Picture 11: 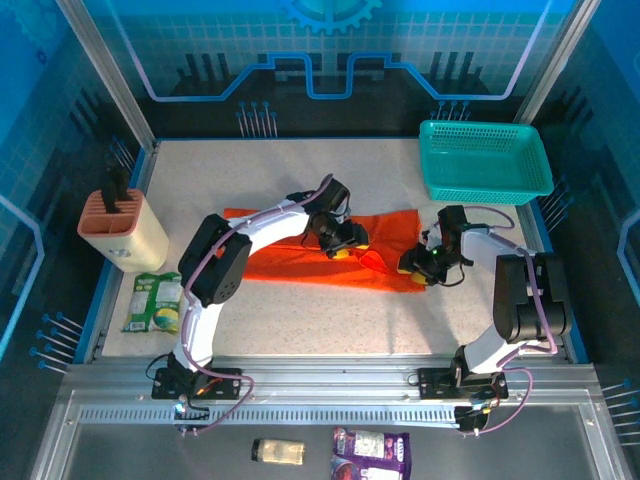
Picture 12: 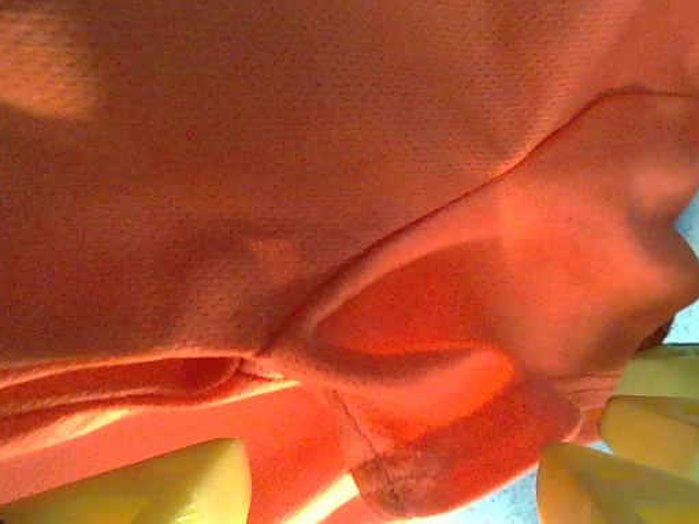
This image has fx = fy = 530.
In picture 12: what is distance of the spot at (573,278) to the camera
~15.3 cm

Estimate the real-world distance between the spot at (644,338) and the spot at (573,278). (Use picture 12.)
~6.6 cm

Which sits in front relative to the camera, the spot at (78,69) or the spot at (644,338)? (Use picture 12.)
the spot at (78,69)

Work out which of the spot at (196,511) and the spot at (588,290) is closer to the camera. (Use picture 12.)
the spot at (196,511)

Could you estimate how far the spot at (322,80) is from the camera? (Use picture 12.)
~9.3 cm

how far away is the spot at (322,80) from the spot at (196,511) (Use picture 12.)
~7.0 cm

